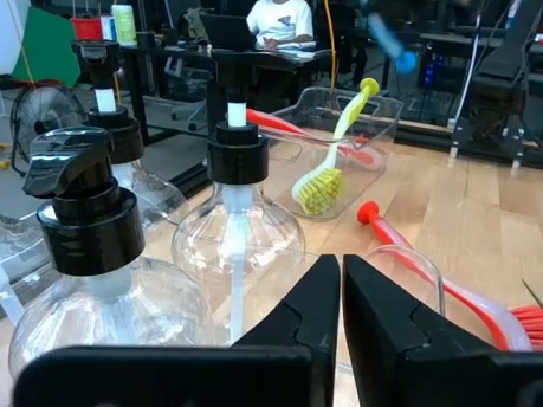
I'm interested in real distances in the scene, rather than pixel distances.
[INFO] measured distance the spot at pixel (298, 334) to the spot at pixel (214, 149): 13 centimetres
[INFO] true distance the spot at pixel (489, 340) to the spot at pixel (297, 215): 25 centimetres
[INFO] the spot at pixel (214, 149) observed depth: 18 centimetres
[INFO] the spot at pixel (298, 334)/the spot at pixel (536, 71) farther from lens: the spot at pixel (536, 71)
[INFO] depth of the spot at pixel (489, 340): 30 centimetres
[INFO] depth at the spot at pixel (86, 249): 12 centimetres
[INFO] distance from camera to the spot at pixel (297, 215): 48 centimetres
